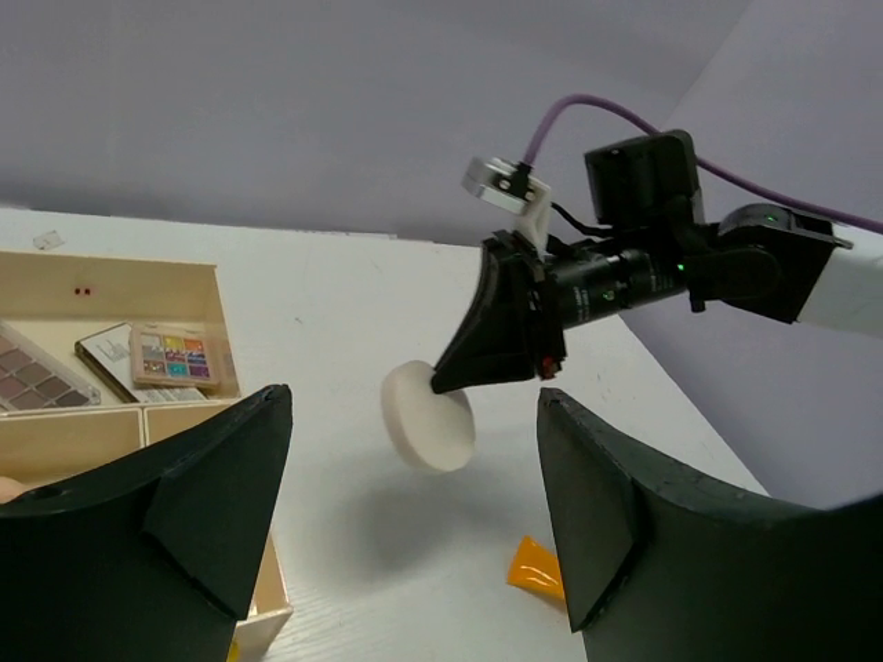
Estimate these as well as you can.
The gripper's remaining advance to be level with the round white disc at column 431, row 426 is 11.8 cm.
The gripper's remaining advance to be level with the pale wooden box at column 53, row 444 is 9.8 cm.
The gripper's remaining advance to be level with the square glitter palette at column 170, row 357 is 21.0 cm.
